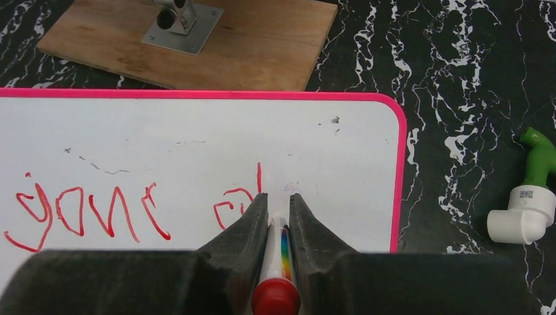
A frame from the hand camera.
Could you estimate how far the surface at column 8, row 159 is from the camera in cm? -> 20.0 centimetres
Which is closest to the camera between the surface at column 413, row 52 and the surface at column 24, row 158? -> the surface at column 24, row 158
How far from the camera would you say the surface at column 214, row 107 is in cm? -> 20.6 centimetres
